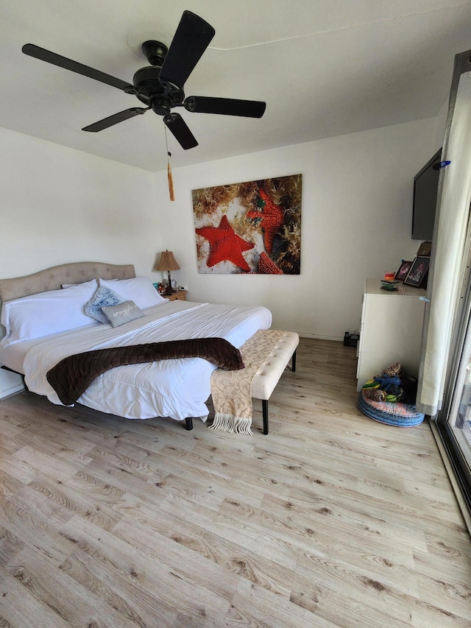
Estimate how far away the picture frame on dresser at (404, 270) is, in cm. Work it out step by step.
Edge pixels: (408, 260), (398, 281)
Real size ≈ 21.8 cm
Apparent size = √((408 − 398)² + (281 − 260)²) = 23 px
Focal length ≈ 260 px
Distance = focal length × real size / apparent size = 260 × 21.8 / 23 = 246.4 cm
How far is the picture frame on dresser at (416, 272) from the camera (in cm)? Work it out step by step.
Edge pixels: (426, 256), (412, 287)
Real size ≈ 28.7 cm
Apparent size = √((426 − 412)² + (287 − 256)²) = 34 px
Distance = focal length × real size / apparent size = 260 × 28.7 / 34 = 219.5 cm
